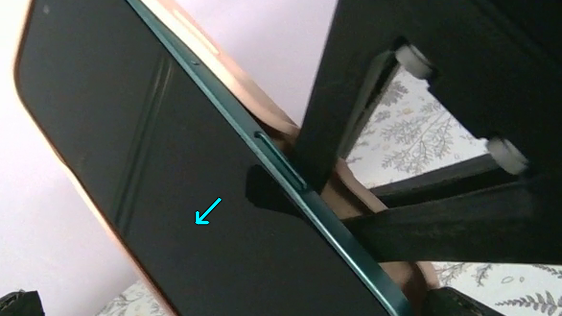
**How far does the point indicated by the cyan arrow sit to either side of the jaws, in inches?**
left 0.4 inches

